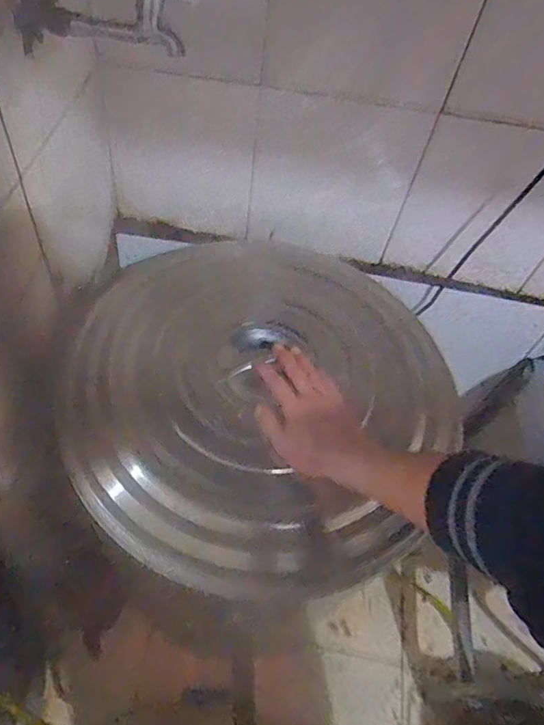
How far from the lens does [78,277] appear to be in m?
0.75

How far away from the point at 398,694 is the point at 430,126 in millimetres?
1179

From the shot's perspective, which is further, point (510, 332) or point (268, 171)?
point (510, 332)

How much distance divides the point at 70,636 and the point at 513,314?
3.777 feet

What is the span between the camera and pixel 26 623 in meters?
1.14

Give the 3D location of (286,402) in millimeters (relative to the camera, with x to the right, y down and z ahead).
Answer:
(16, 46, 617)

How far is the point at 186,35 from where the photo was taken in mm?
644

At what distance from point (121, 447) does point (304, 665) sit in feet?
2.93

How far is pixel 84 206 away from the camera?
29.40 inches

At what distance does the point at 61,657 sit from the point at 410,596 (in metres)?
0.83

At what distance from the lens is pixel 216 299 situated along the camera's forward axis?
71.7cm

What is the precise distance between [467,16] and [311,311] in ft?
1.31

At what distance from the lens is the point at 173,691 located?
1.18m

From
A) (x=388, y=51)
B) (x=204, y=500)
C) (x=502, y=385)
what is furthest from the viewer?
(x=502, y=385)

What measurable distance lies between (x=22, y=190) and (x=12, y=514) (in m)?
0.90

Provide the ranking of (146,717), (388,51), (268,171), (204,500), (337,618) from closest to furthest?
(204,500)
(388,51)
(268,171)
(146,717)
(337,618)

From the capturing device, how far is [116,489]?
58.0 cm

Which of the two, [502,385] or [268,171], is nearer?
[268,171]

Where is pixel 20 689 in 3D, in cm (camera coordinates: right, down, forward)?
(-53.5, 68.8, 109.1)

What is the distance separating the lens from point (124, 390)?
638 mm

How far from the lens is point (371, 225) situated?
2.885 ft

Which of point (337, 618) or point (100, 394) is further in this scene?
point (337, 618)

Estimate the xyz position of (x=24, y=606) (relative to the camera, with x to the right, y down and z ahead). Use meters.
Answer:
(-0.556, 0.544, 1.144)
